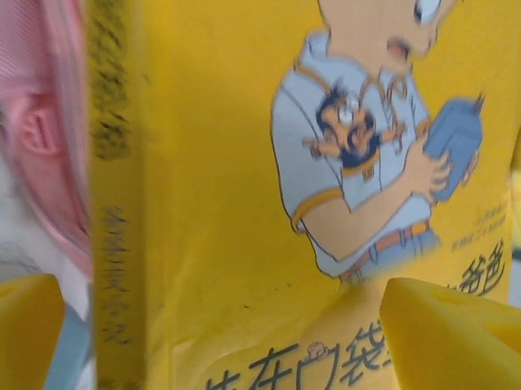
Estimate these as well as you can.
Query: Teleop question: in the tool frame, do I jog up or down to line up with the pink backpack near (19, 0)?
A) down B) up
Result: B) up
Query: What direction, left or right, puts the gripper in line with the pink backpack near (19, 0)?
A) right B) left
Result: B) left
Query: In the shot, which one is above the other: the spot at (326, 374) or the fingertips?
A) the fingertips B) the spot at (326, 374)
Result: A) the fingertips
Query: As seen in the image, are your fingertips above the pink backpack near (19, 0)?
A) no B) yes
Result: A) no
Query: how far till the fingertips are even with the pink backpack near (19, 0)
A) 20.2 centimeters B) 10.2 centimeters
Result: A) 20.2 centimeters
